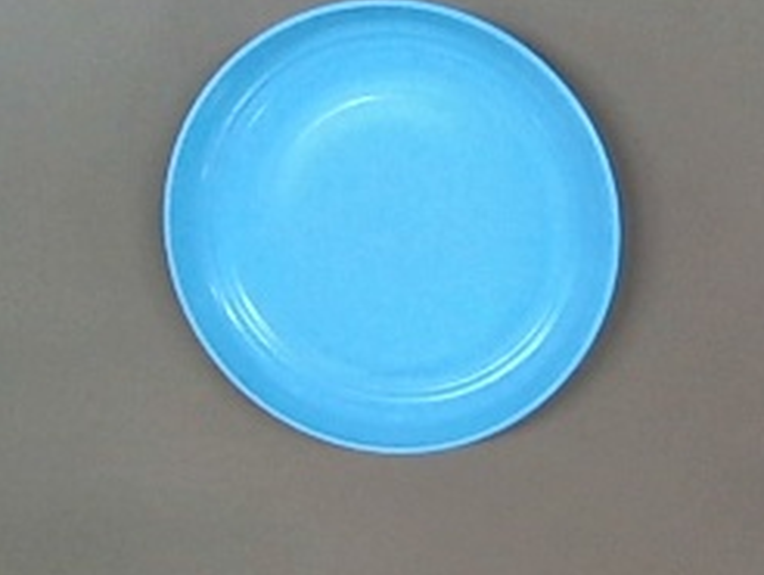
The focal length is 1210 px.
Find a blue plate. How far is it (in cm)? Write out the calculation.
Pixel: (389, 194)
Edge pixels: (166, 226), (619, 226)
Size in pixels = 619 - 166 = 453 px
True size ~ 20.1 cm
Distance = focal length * true size / size in pixels = 1210 * 20.1 / 453 = 53.7 cm
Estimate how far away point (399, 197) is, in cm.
53.8
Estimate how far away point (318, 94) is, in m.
0.524
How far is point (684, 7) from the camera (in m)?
0.518
